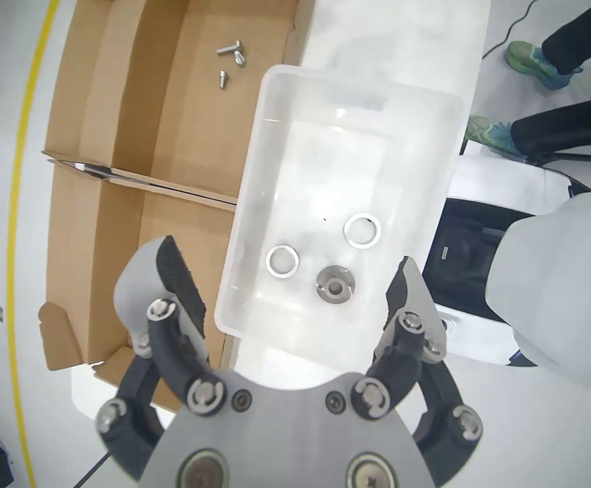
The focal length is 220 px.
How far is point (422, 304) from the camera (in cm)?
8.9
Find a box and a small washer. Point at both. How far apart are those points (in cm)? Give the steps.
Box: at (146, 144), depth ≈ 33.7 cm
Small washer: at (282, 246), depth ≈ 31.9 cm
Gap in the image plane ≈ 26.7 cm
Depth gap = 33.7 − 31.9 = 1.8 cm
Straight-line distance = √(gap in the image plane² + depth gap²) = √(26.7² + 1.8²) = 26.8 cm
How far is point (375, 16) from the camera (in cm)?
27.7
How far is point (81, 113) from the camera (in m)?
0.377
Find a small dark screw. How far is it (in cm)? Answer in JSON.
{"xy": [335, 402], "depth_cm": 5.9}
